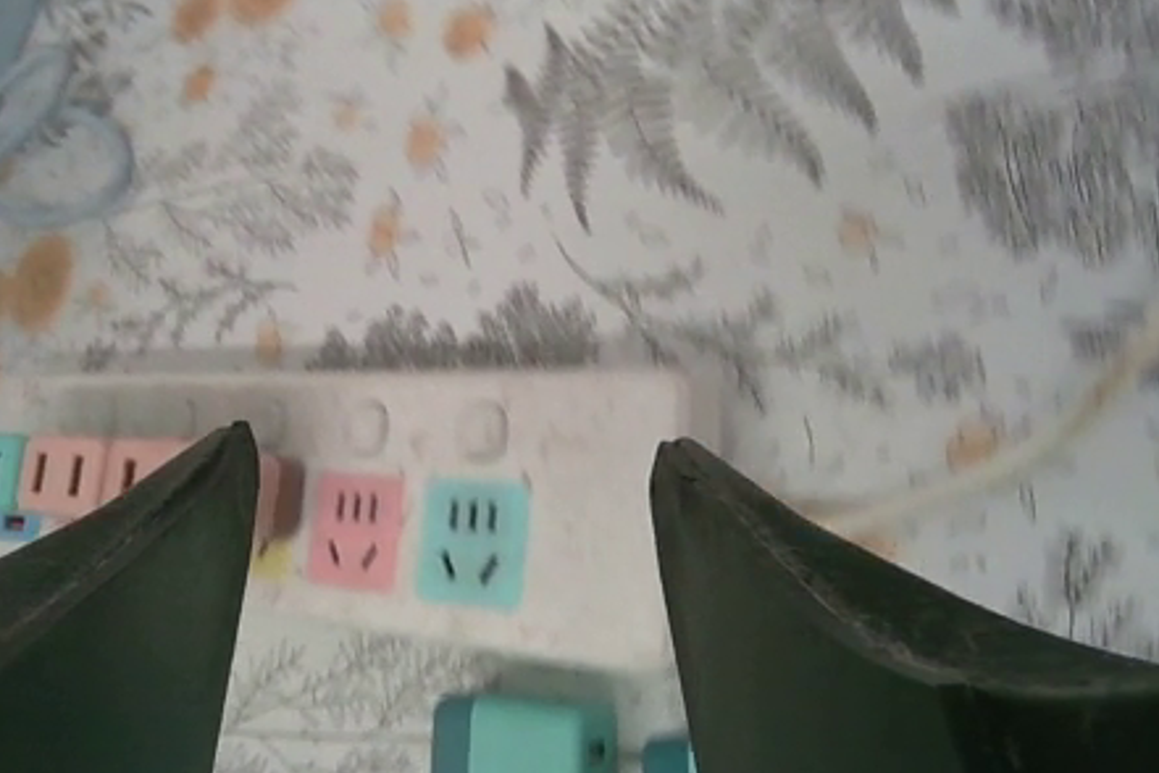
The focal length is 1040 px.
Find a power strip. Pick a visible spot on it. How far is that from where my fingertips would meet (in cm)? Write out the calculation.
Where the fingertips would meet: at (453, 460), depth ≈ 14.9 cm
Power strip: at (469, 508), depth ≈ 29.2 cm
Forward = object depth - fingertip depth = 29.2 - 14.9 = 14.3 cm
Right of the fingertips ≈ 0.3 cm
Down from the fingertips ≈ 3.2 cm
Straight-line distance = sqrt(forward^2 + right^2 + down^2) = sqrt(14.3^2 + 0.3^2 + 3.2^2) = 14.7 cm
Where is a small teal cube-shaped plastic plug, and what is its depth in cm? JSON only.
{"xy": [521, 766], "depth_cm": 26.9}
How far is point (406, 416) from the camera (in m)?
0.31
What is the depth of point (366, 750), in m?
0.33
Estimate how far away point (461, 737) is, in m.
0.28
